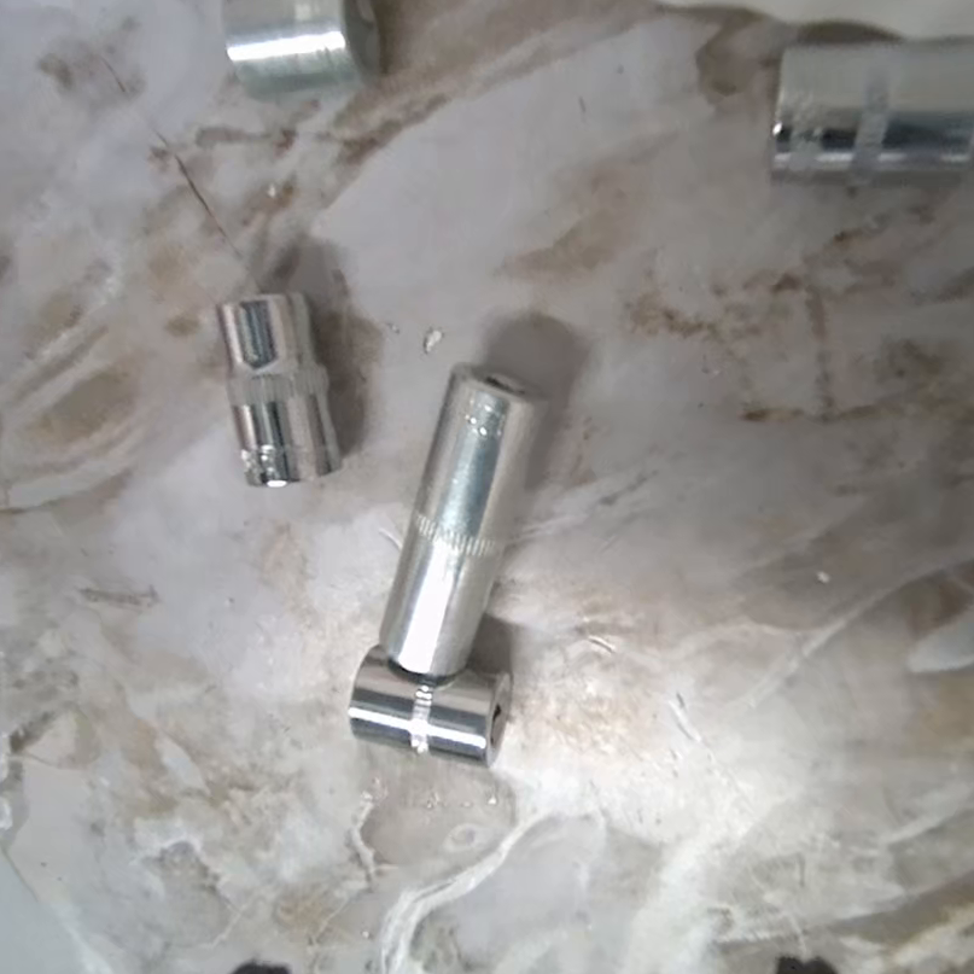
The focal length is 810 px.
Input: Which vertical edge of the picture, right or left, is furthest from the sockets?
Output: right
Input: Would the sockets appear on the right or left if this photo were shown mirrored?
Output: right
